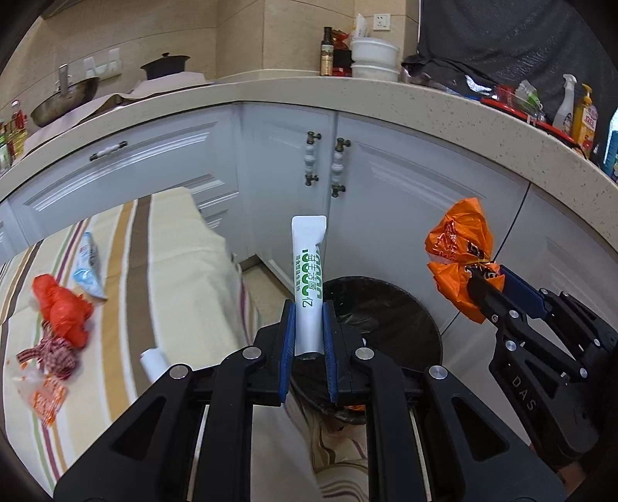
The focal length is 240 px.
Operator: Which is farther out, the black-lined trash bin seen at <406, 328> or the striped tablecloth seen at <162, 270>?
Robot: black-lined trash bin
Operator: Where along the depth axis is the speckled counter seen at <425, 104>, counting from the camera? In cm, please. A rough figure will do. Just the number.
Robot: 23
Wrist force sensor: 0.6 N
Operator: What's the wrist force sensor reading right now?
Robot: 0.6 N
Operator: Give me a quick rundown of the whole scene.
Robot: It's a kitchen with a curved speckled counter over pale cabinets, and a striped cloth on a table at left with a few small items on it. Two black robot grippers are in view, one holding a white tube with green print and the other a crumpled orange wrapper. A black-lined trash bin sits on the floor between the table and the cabinets.
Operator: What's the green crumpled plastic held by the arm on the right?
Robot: It's orange, not green.
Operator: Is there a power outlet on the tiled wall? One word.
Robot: Yes
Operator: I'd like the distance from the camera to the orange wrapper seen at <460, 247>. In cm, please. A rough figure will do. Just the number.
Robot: 15
